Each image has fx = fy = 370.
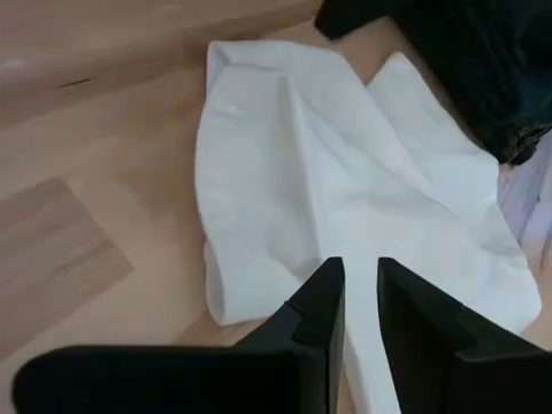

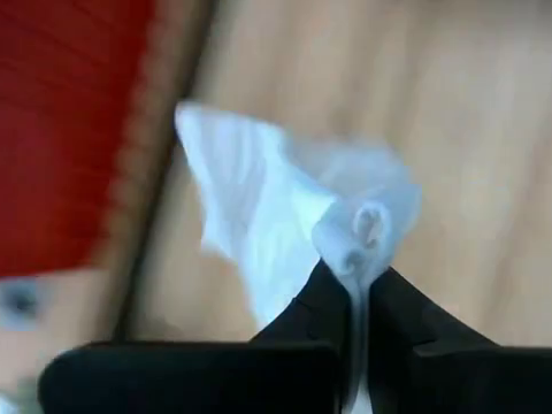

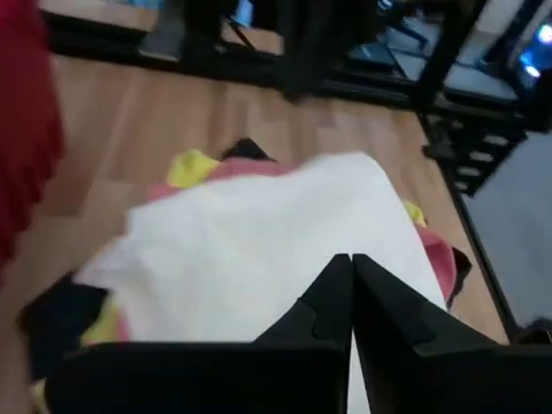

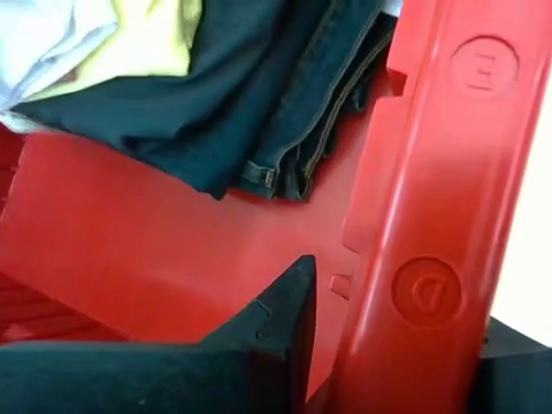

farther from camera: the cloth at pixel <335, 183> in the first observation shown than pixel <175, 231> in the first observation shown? yes
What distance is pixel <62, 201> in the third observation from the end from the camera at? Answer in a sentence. The distance from the camera to pixel <62, 201> in the third observation from the end is 0.324 meters.
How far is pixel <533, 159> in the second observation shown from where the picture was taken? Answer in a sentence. The distance between the camera and pixel <533, 159> in the second observation shown comes out to 0.264 meters.
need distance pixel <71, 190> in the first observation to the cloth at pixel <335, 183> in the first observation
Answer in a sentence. The segment joining pixel <71, 190> in the first observation and the cloth at pixel <335, 183> in the first observation has a length of 0.113 meters.
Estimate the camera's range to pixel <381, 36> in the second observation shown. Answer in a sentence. Pixel <381, 36> in the second observation shown has a depth from the camera of 0.316 meters.
